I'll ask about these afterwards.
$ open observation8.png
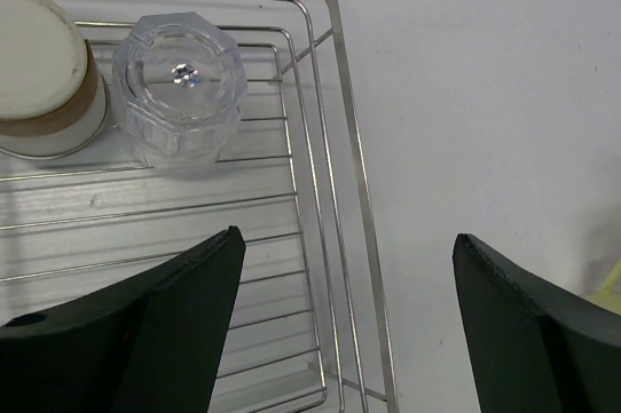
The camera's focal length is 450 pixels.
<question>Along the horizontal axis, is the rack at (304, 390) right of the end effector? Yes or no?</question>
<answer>no</answer>
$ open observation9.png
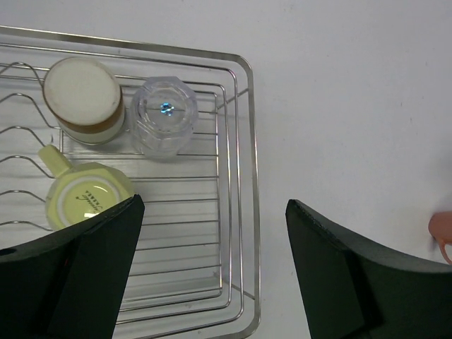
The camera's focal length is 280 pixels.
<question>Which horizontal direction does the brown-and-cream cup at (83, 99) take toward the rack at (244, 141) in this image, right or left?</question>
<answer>right</answer>
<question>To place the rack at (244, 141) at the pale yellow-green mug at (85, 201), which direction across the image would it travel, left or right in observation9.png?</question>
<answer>left</answer>
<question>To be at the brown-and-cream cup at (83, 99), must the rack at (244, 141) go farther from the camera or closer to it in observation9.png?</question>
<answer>closer</answer>
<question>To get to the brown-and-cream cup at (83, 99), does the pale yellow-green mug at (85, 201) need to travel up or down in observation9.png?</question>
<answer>up</answer>
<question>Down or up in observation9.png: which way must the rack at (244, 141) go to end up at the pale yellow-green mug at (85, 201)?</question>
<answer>down</answer>
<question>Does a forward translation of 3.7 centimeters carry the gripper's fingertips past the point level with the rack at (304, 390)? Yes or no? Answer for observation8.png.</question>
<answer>yes</answer>
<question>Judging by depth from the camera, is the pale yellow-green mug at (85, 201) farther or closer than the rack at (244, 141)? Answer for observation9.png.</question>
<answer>closer</answer>
